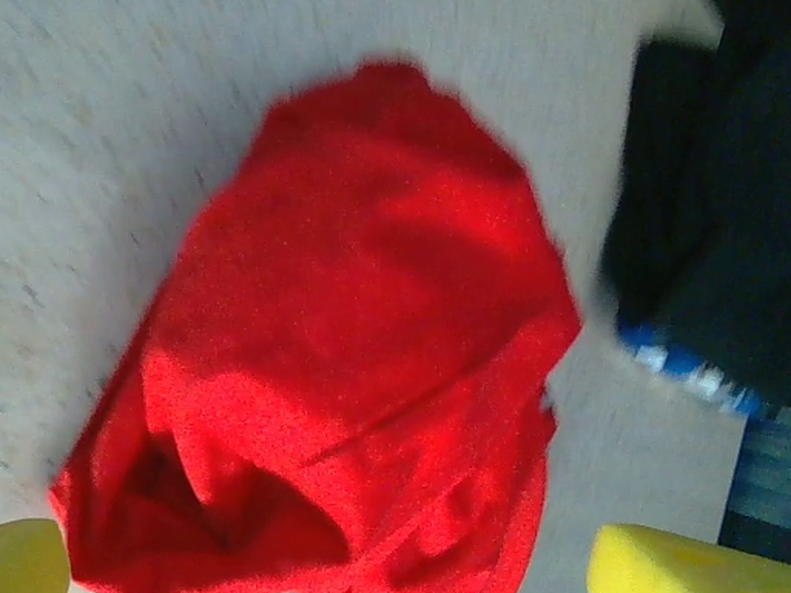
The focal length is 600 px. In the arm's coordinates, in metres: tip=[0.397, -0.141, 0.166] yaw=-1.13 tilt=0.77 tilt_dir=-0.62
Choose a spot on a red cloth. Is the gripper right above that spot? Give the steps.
Red cloth: at (319, 425)
Spot straight below the gripper: (49, 389)
Gap right in the picture ≈ 0.050 m
Gap up in the picture ≈ -0.002 m
Picture right, in the arm's axes = (cos(yaw), sin(yaw)) = (cos(-1.13), sin(-1.13)) = (0.427, -0.904)
Picture up, in the arm's axes = (-sin(yaw), cos(yaw)) = (0.904, 0.427)
Move = gap right × picture right + gap up × picture up = 0.050 × (0.427, -0.904) + (-0.002) × (0.904, 0.427) = (0.020, -0.046) m
New position = tip + move = (0.397, -0.141) + (0.020, -0.046) = (0.417, -0.187) m
Distance to move = √(0.020² + (-0.046)²) = 0.050 m
Lined up (within 0.02 m)? 0.050 ≥ 0.02, so no
